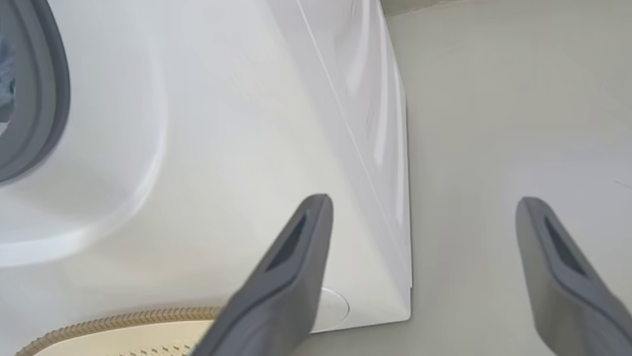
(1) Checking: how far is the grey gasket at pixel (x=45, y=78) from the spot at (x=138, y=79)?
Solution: 60 millimetres
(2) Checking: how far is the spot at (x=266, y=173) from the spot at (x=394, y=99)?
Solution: 308 millimetres
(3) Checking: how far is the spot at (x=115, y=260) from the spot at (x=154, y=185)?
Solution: 117 millimetres
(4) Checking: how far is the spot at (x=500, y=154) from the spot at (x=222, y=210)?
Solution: 391 millimetres
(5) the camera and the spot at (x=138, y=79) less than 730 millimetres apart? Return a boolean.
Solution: true
